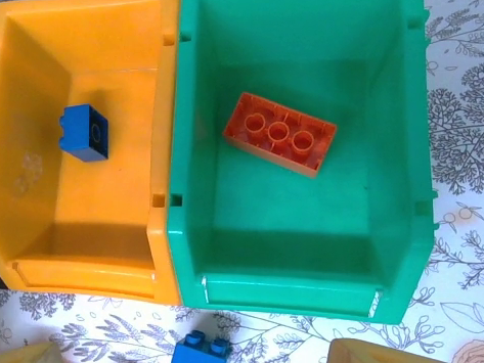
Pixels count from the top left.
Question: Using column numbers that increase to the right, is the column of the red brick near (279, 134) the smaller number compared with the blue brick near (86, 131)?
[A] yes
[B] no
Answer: [B] no

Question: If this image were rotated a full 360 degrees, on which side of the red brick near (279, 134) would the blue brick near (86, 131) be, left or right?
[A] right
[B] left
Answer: [B] left

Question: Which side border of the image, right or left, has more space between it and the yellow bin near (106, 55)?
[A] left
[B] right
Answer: [B] right

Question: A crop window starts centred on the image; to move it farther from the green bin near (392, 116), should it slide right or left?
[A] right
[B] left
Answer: [B] left

